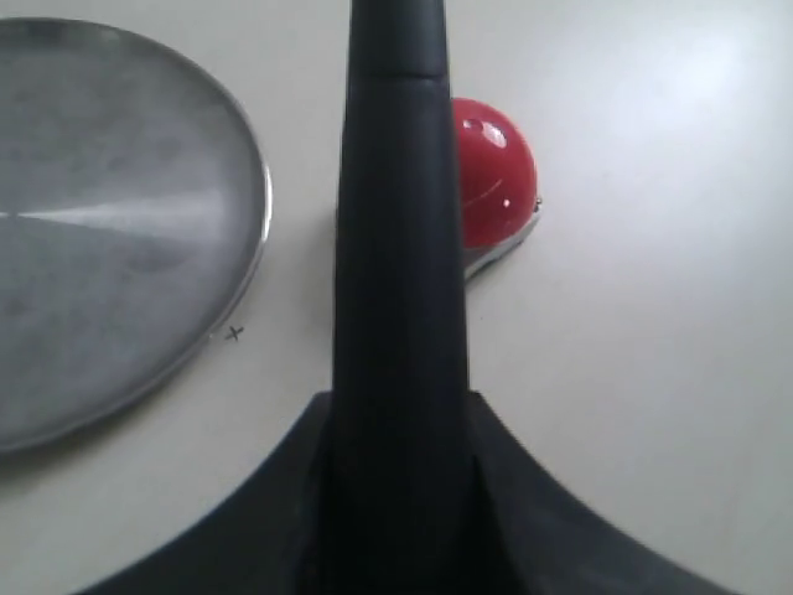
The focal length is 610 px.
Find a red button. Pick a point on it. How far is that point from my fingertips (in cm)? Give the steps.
Where the fingertips would meet: at (402, 432), depth ≈ 12.0 cm
Red button: at (497, 161), depth ≈ 30.0 cm
Forward = object depth - fingertip depth = 30.0 - 12.0 = 18.0 cm
Right of the fingertips ≈ 4.9 cm
Down from the fingertips ≈ -8.5 cm
Distance = sqrt(forward^2 + right^2 + down^2) = sqrt(18.0^2 + 4.9^2 + (-8.5)^2) = 20.5 cm
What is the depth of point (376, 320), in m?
0.09
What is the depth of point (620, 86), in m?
0.43
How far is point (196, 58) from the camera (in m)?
0.39
